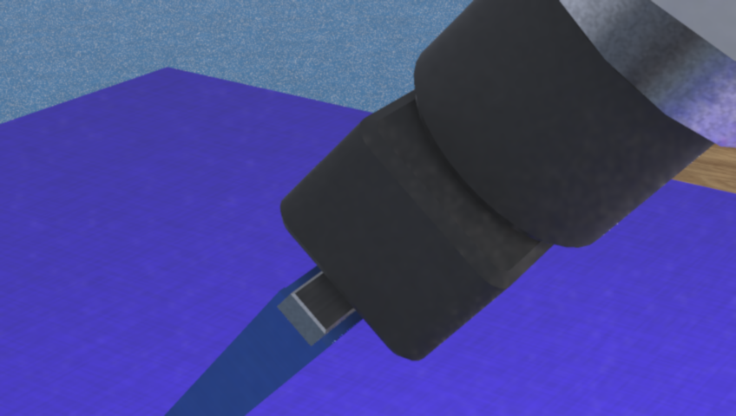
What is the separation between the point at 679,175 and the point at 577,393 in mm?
1145

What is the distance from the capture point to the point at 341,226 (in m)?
0.34

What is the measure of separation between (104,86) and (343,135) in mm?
3048

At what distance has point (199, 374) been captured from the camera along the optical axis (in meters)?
1.02

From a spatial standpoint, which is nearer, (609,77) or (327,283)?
(609,77)

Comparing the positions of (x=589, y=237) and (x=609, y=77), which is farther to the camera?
(x=589, y=237)

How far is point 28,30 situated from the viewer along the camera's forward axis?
4975 mm

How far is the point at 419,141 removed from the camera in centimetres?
33.7

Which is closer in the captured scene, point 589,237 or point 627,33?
point 627,33

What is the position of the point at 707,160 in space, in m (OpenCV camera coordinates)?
(0.456, -0.063, 2.080)

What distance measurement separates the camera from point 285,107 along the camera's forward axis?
1.57 metres

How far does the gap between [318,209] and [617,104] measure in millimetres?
69

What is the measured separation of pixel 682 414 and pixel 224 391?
674 mm

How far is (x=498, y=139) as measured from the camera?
0.33 metres

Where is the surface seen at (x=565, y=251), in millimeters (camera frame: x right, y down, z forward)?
(158, 35, 1237)

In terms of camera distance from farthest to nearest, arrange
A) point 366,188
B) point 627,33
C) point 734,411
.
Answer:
1. point 734,411
2. point 366,188
3. point 627,33

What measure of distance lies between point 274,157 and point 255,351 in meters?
1.08

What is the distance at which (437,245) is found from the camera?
0.33 m

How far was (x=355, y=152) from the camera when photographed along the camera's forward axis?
33.0 centimetres

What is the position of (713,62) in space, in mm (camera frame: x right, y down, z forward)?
(66, -28, 298)

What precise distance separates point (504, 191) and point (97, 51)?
4.55 metres

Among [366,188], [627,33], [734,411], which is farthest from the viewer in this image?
[734,411]

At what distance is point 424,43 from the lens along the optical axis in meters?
4.97
